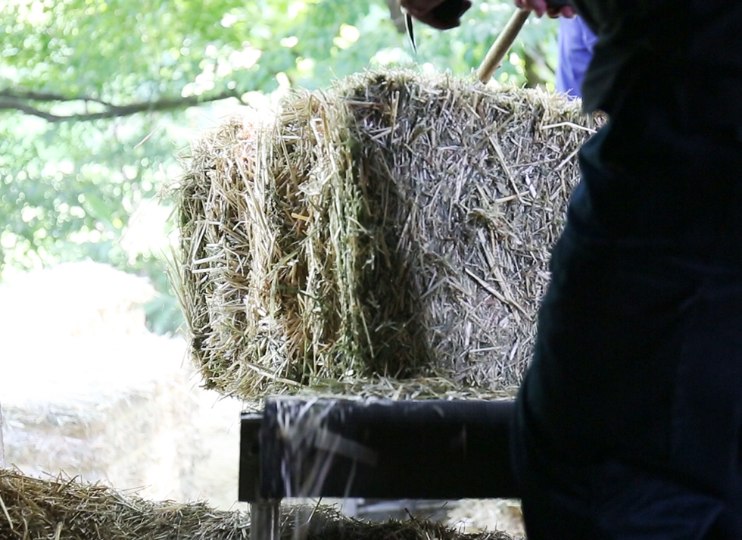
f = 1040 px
I'd like the distance from the camera to the wooden handle near column 502, row 45. Use metres. A rough figure will do. Reply in plain English. Answer: Looks like 1.6 m.
Tell me the distance between the wooden handle near column 502, row 45 and the point at column 451, row 176. Use metres. A rough figure will do. Reply in plain English. Answer: That's roughly 0.4 m.
In three-dimensional space, how far apart are the point at column 291, row 220 and the point at column 285, row 432 (metres)? A rough figure will do. Reply in plain English. Answer: Around 0.4 m, point to point.
Estimate how far from the lens the point at column 451, row 176 is. Use metres. A rough figure will do. Reply in plain English. Answer: Approximately 1.4 m.
Looking from the camera, how much further away is the point at column 291, row 220 than the point at column 285, row 432 (metres)? A rough figure will do. Reply in plain English. Answer: The point at column 291, row 220 is 0.3 m farther back.
Estimate how far from the lens the point at column 572, row 404 is. Use metres. A rough figure will do. Reply in plain English. Answer: It's about 1.0 m away.
